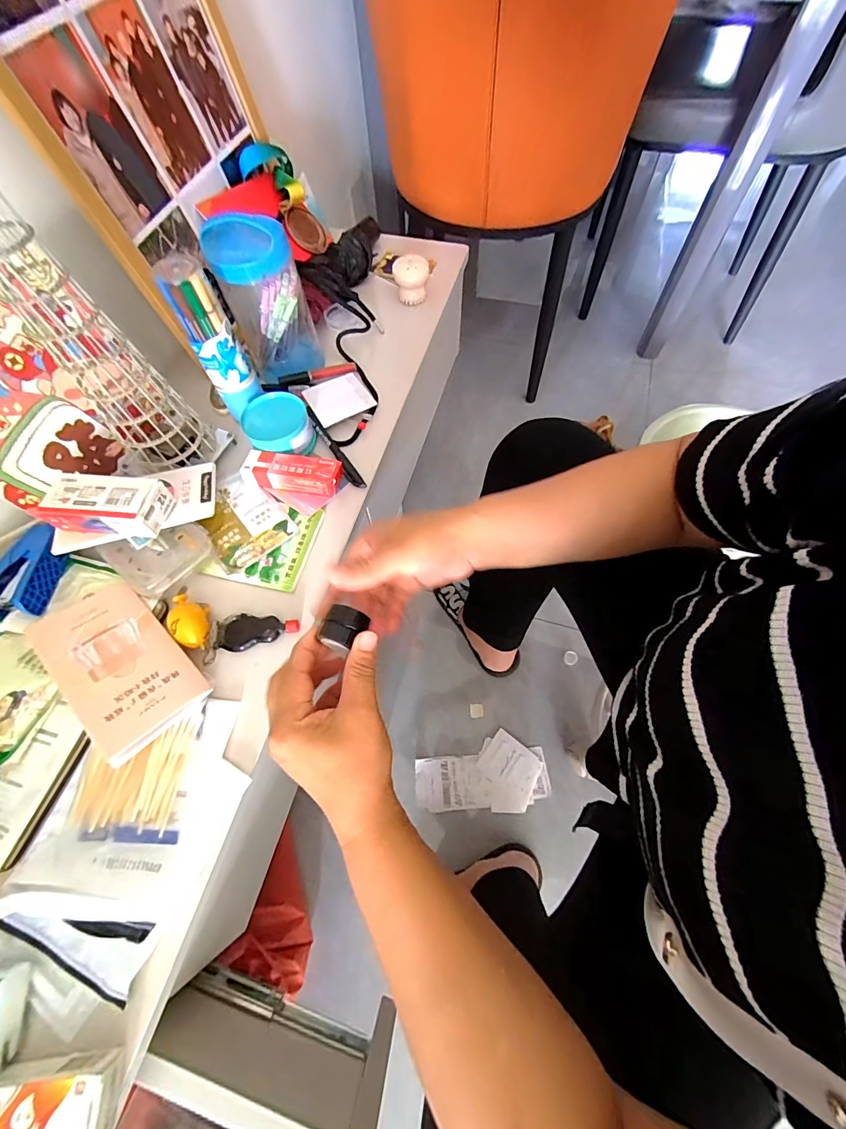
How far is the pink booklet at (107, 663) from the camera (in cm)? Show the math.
Edge pixels: (54, 611), (155, 739)
Physical span ≈ 14.7 cm
Span in the image = sqrt((155 - 54)^2 + (739 - 611)^2) = 163 px
Focal length ≈ 410 px
Depth = focal length * physical span / span in the image = 410 * 14.7 / 163 = 37.0 cm
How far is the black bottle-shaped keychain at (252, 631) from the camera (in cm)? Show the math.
Edge pixels: (215, 646), (298, 621)
Physical span ≈ 8.6 cm
Span in the image = sqrt((298 - 215)^2 + (646 - 621)^2) = 87 px
Depth = focal length * physical span / span in the image = 410 * 8.6 / 87 = 40.5 cm
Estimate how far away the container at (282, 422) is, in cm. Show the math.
Edge pixels: (240, 424), (312, 424)
Physical span ≈ 8.6 cm
Span in the image = 312 - 240 = 72 px
Depth = focal length * physical span / span in the image = 410 * 8.6 / 72 = 49.0 cm
